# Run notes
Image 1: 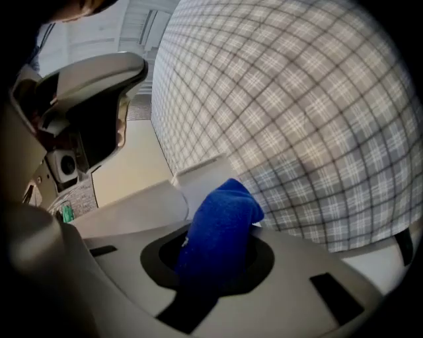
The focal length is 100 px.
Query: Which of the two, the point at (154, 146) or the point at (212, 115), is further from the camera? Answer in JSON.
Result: {"estimate": "point at (154, 146)"}
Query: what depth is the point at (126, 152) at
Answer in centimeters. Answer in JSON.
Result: {"estimate_cm": 91.3}
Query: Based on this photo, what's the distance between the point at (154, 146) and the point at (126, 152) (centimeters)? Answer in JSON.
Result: {"estimate_cm": 33.9}
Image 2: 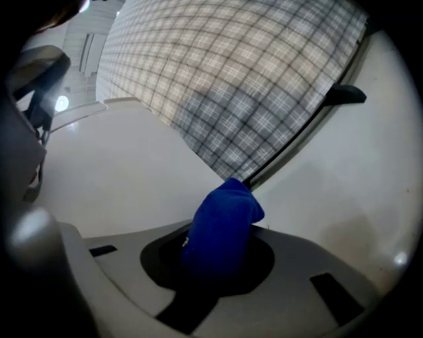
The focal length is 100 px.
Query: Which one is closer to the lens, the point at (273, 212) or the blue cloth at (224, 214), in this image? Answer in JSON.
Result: {"estimate": "blue cloth at (224, 214)"}
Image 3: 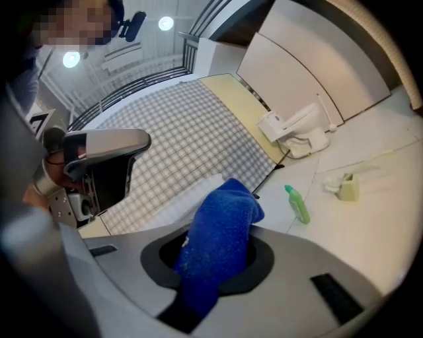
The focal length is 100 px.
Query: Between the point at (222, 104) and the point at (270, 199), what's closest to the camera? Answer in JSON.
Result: {"estimate": "point at (270, 199)"}
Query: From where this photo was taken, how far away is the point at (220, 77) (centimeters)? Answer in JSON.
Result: {"estimate_cm": 129.0}
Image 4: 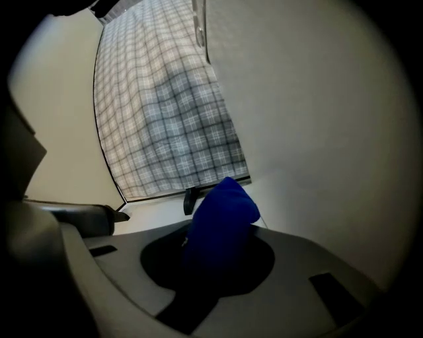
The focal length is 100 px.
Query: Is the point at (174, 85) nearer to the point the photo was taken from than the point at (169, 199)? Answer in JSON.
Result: {"estimate": true}
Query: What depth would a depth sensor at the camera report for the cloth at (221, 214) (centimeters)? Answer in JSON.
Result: {"estimate_cm": 7.7}
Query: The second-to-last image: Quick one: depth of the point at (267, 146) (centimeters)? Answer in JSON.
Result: {"estimate_cm": 115.9}
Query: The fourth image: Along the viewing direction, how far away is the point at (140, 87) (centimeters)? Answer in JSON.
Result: {"estimate_cm": 29.1}
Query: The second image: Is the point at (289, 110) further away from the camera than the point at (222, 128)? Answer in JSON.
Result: {"estimate": false}
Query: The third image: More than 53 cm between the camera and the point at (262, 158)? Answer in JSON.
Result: {"estimate": true}
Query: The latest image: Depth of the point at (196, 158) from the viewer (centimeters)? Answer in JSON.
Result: {"estimate_cm": 37.9}
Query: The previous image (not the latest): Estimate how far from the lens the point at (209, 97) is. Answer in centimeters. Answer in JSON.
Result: {"estimate_cm": 112.2}
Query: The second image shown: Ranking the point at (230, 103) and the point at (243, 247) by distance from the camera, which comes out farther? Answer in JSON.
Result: {"estimate": "point at (230, 103)"}
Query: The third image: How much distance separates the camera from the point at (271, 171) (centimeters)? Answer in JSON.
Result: {"estimate_cm": 110.6}
